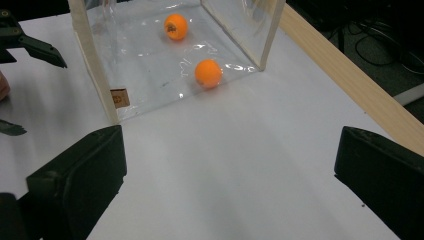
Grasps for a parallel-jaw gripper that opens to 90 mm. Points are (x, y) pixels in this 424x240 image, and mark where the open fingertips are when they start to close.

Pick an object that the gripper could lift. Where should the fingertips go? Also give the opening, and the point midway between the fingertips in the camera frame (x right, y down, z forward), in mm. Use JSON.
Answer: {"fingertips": [[162, 28], [190, 38]], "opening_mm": 53, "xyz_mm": [-62, -150, 377]}

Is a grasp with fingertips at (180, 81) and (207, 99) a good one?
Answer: No

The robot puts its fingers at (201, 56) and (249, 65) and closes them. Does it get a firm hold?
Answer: No

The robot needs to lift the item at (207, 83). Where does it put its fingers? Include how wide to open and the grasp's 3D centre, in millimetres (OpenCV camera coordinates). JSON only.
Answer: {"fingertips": [[187, 75], [227, 84]], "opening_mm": 61, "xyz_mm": [-6, -60, 329]}

